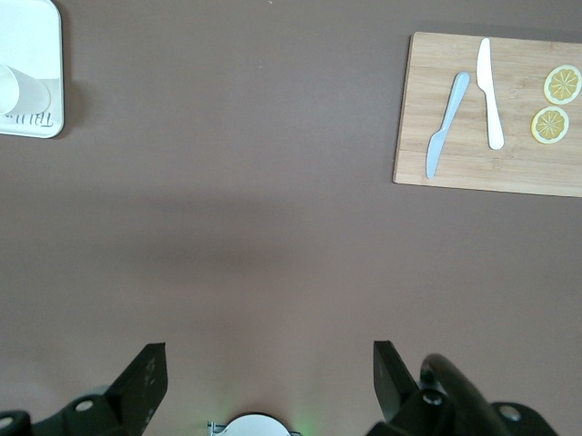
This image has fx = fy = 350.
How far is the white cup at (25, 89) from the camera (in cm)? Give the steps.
True size ≈ 5.9 cm
Opposite edges: (25, 74), (25, 113)
Apparent size = 113 − 74 = 39 px
Depth = focal length × true size / apparent size = 350 × 5.9 / 39 = 52.9 cm
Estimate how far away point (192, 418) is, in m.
0.704
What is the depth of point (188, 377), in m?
0.686
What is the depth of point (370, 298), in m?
0.649
